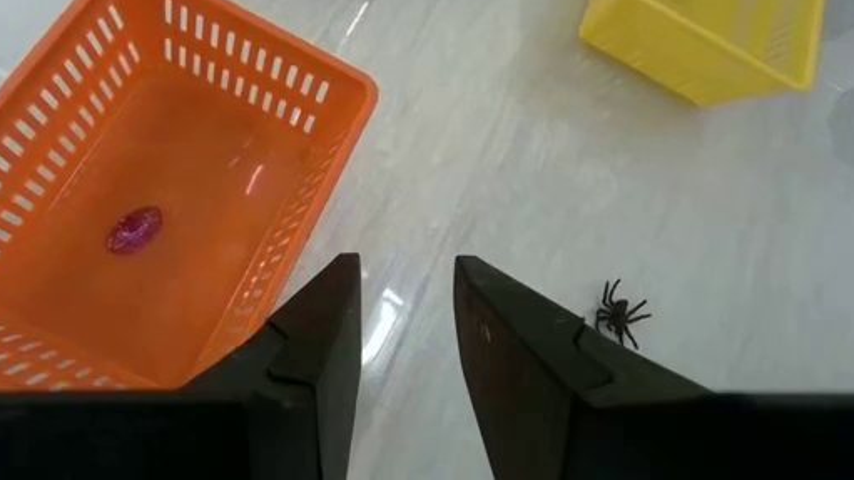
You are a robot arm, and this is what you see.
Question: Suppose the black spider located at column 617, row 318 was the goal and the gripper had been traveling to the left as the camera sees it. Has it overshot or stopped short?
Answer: overshot

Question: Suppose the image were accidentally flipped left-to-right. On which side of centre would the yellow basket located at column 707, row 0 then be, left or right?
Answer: left

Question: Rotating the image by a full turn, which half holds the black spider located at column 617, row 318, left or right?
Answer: right

